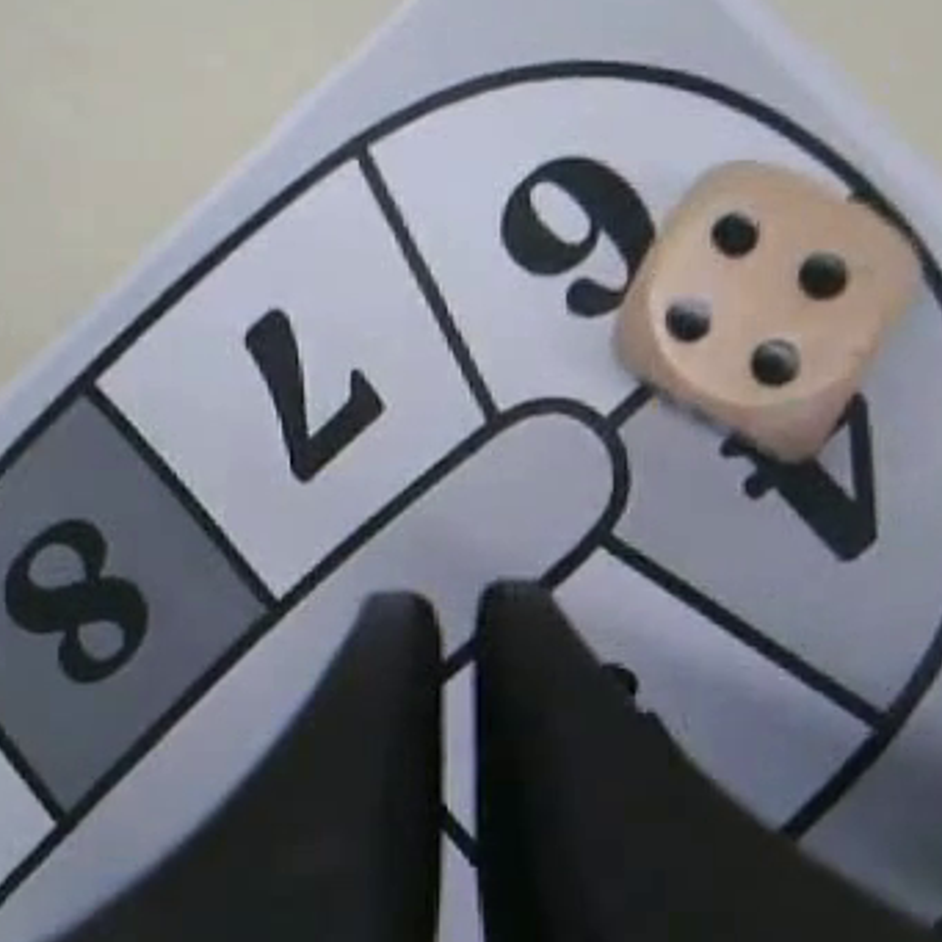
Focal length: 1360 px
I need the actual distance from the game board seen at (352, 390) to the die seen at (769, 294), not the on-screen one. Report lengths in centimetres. Around 6.6 centimetres.
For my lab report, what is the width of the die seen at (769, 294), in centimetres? About 2.8 centimetres.
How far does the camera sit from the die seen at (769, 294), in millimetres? Depth: 162 millimetres.
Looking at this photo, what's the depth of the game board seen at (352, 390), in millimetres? Maybe 202 millimetres.
